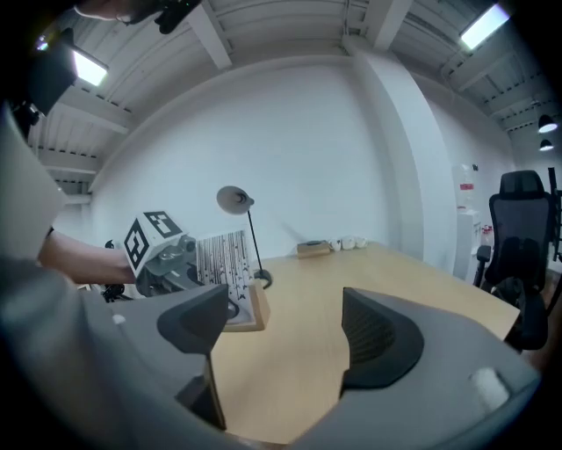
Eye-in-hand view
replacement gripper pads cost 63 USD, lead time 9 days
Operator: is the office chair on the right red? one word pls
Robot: Black
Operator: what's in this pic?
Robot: A wrist or gripper camera view of a light wood table with a desk lamp and a few items on it, with another gripper carrying black-and-white markers on the left, a white wall behind and an office chair on the right.
Operator: In terms of distance from the camera, does the point @ <223, 257> exceed the spot at pixel <284, 284>?
Robot: No.
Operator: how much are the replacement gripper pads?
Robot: 63 USD
